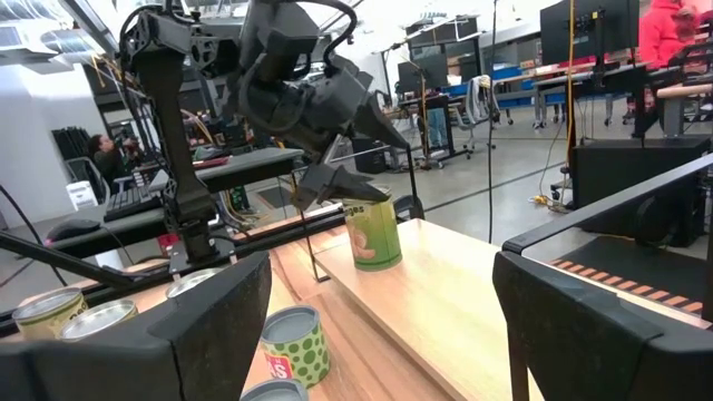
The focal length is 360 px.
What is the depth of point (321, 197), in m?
0.382
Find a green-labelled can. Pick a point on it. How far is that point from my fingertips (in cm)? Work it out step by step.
Where the fingertips would meet: pixel (388, 263), depth ≈ 10.9 cm
Green-labelled can: pixel (370, 216), depth ≈ 46.0 cm
Ahead = object depth − fingertip depth = 46.0 − 10.9 = 35.1 cm
Right of the fingertips ≈ 1.1 cm
Down from the fingertips ≈ 0.0 cm
Total distance = √(ahead² + right² + down²) = √(35.1² + 1.1² + 0.0²) = 35.1 cm
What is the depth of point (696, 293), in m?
1.551
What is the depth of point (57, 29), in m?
4.202
